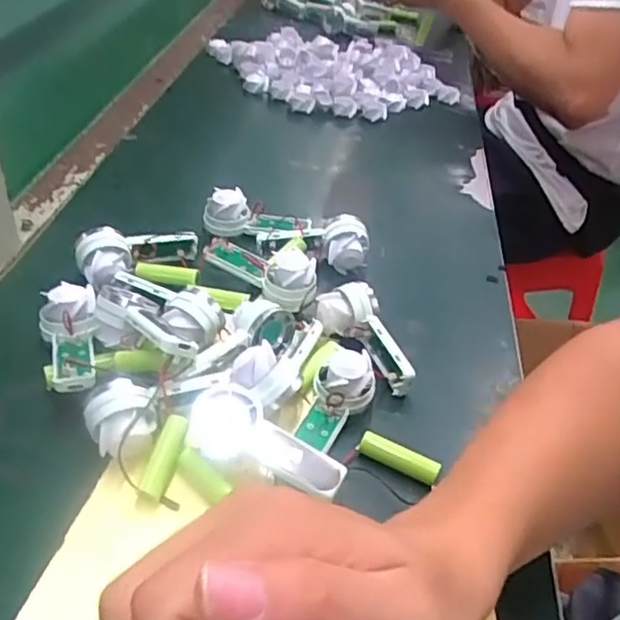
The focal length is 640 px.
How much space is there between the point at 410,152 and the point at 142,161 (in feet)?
0.96

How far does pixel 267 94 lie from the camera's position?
778mm

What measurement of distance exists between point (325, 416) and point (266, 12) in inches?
31.99

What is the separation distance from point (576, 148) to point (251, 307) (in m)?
0.68

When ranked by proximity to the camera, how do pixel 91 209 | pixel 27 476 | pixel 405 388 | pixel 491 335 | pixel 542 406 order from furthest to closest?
pixel 91 209
pixel 491 335
pixel 405 388
pixel 27 476
pixel 542 406

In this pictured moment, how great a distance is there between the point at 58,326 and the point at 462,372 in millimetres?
280

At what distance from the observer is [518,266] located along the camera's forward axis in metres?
1.07

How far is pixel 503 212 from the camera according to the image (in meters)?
0.95

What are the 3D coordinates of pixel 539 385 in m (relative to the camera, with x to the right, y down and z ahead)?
(0.119, 0.039, 0.334)

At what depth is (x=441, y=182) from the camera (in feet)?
2.20

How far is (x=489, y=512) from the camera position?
0.835ft

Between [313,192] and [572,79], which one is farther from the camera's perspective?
[572,79]

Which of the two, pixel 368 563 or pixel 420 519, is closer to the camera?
pixel 368 563

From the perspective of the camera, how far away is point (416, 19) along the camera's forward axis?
103.2 centimetres

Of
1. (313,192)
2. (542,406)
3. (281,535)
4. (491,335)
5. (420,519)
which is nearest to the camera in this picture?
(281,535)

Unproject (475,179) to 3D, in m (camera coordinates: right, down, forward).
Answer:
(0.177, -0.140, 0.690)

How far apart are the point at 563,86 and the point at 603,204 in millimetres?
282

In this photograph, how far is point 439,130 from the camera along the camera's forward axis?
0.78 m

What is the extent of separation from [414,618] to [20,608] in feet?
0.74

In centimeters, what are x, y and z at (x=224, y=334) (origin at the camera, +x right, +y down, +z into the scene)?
(-5.9, 1.7, 44.1)

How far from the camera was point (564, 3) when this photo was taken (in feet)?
3.24

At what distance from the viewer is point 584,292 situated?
1121 millimetres

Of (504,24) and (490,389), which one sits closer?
(490,389)
